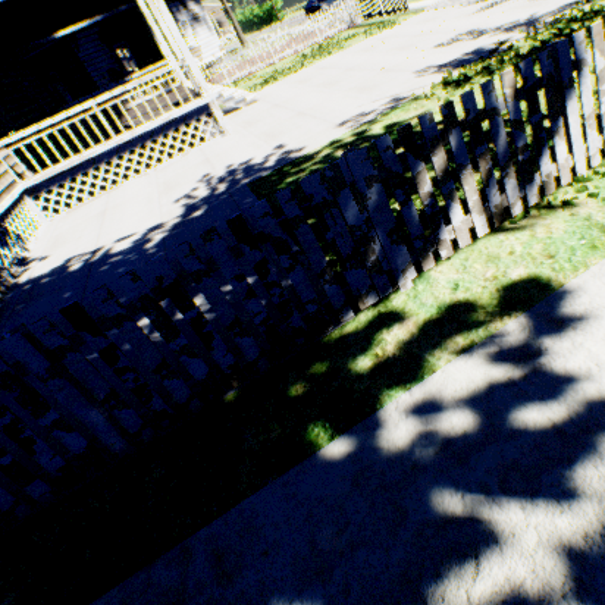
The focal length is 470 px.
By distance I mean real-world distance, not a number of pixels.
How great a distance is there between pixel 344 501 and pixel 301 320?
4.68ft

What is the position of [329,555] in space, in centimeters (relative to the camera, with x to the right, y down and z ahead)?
(16, 128, 259)

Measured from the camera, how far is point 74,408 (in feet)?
11.7

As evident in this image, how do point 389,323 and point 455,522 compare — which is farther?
point 389,323

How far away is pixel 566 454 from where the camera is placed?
2353mm

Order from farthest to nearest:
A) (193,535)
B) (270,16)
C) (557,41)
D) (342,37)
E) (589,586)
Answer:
(270,16) → (342,37) → (557,41) → (193,535) → (589,586)

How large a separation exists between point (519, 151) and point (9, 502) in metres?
4.66

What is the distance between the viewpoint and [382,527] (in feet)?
8.38

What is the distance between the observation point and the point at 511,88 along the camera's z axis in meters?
3.40

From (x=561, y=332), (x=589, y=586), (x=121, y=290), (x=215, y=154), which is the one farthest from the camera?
(x=215, y=154)

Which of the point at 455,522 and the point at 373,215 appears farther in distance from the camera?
the point at 373,215

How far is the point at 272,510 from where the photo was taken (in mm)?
2962

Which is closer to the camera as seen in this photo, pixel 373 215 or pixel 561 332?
pixel 561 332

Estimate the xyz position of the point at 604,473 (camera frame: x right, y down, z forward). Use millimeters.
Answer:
(1458, 818, 2203)

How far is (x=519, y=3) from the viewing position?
11.3 m

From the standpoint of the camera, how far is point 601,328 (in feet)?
9.13

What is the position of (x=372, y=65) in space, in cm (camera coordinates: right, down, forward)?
(198, -670, 1241)

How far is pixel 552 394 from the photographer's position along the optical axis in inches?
103

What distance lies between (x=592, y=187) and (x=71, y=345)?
14.3 feet

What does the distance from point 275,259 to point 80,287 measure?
11.9ft

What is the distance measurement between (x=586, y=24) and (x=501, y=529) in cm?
927

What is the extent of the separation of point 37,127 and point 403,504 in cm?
1206

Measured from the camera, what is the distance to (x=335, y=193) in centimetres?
339
